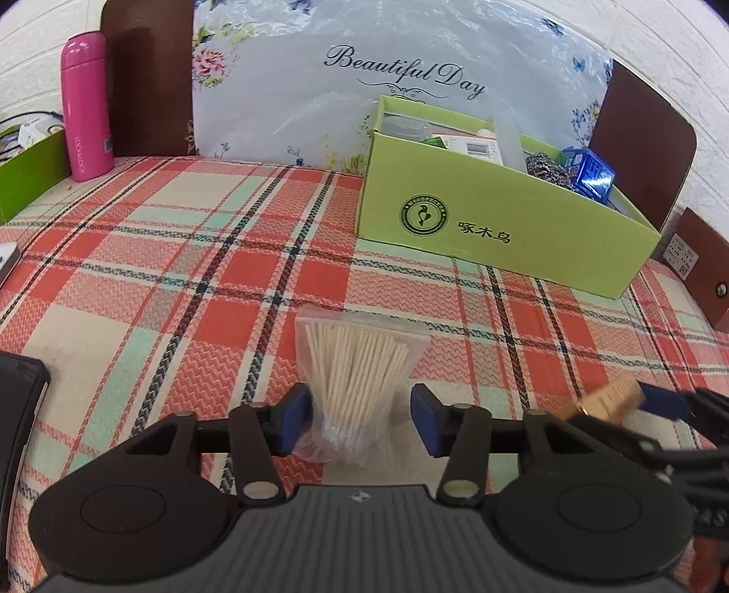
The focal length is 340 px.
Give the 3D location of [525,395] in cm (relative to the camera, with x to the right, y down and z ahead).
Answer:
(9.9, 5.1, 18.0)

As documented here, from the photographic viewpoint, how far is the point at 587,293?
272 mm

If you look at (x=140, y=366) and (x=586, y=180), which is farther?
(x=586, y=180)

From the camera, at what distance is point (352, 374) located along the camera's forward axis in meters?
0.147

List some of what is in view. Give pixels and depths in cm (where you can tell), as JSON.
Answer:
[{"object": "white labelled carton", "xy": [474, 148]}, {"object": "plaid tablecloth", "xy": [182, 256], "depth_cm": 21.5}, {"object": "green box", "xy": [501, 228], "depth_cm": 23.8}]

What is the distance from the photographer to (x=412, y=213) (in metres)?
0.238

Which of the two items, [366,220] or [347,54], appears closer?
[366,220]

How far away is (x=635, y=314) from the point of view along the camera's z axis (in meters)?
0.269

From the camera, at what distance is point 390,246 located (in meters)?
0.258

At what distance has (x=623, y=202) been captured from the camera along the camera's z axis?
265 millimetres

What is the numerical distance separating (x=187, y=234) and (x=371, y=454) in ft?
0.671

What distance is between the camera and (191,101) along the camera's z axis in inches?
12.14

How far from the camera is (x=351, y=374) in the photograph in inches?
5.83

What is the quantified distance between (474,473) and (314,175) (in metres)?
0.328

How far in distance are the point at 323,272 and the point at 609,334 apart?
250 millimetres

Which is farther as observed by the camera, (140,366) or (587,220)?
(587,220)

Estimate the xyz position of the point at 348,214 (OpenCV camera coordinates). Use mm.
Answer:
(-10, -81, 285)

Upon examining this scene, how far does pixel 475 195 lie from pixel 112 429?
263 millimetres
